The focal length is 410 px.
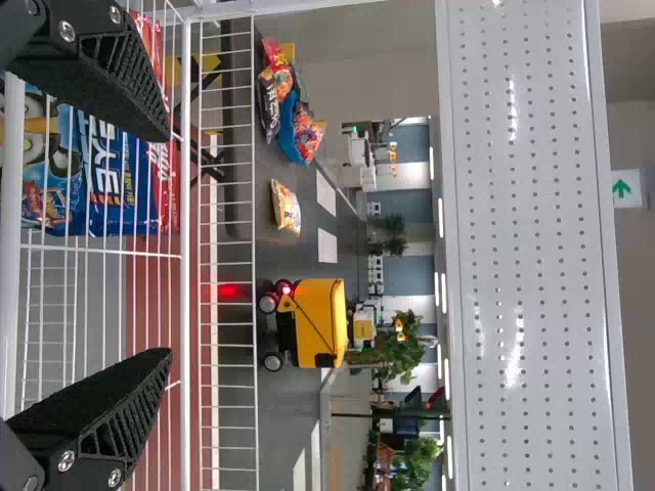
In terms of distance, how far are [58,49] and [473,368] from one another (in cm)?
48.5

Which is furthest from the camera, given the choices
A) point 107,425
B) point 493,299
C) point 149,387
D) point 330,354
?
point 330,354

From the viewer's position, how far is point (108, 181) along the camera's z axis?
18.61 inches

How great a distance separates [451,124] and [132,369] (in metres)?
0.464

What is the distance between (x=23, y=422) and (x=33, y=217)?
1.491 feet

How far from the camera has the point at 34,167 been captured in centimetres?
44.0

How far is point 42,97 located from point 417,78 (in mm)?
1778

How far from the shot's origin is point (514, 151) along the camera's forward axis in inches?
18.99

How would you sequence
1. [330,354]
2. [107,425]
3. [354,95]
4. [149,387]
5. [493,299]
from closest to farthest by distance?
[107,425] < [149,387] < [493,299] < [354,95] < [330,354]

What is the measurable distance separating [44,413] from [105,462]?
1.9 cm

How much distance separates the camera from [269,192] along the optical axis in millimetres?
1486

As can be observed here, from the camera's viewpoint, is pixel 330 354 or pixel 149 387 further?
pixel 330 354

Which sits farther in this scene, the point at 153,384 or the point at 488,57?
the point at 488,57

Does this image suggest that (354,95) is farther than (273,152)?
Yes

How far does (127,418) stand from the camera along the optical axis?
10.8 cm

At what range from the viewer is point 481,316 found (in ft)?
1.561

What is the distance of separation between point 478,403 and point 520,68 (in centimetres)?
40.8

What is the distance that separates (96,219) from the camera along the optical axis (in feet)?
1.534

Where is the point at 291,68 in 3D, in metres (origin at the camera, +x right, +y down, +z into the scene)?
(-0.165, -0.709, 1.623)

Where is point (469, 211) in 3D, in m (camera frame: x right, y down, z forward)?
(0.165, -0.038, 0.485)

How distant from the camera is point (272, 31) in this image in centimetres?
177.1

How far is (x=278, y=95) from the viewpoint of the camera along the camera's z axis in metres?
1.474

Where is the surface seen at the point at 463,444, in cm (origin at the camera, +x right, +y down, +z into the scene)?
(15.4, 23.7, 47.0)
